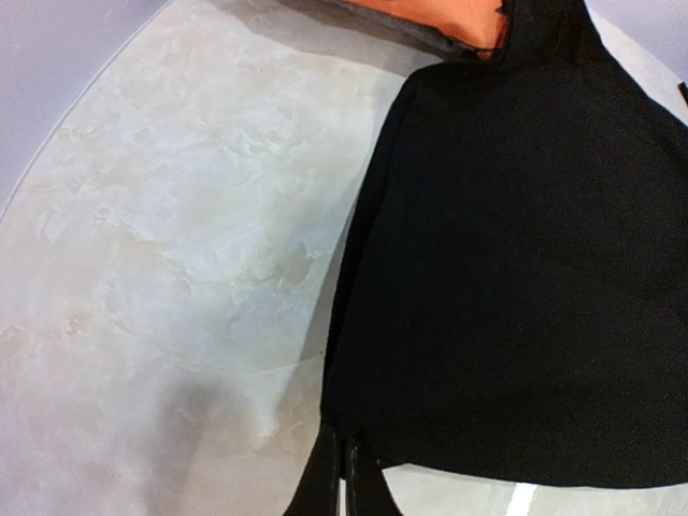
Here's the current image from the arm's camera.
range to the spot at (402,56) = 0.23 metres
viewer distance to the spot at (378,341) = 0.16 metres
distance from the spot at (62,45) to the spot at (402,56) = 0.25 metres
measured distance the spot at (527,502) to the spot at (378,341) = 0.12 metres
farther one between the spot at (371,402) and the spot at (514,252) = The spot at (514,252)
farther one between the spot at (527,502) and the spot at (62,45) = The spot at (62,45)
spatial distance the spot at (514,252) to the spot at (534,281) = 0.02 metres
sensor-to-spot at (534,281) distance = 0.18 metres
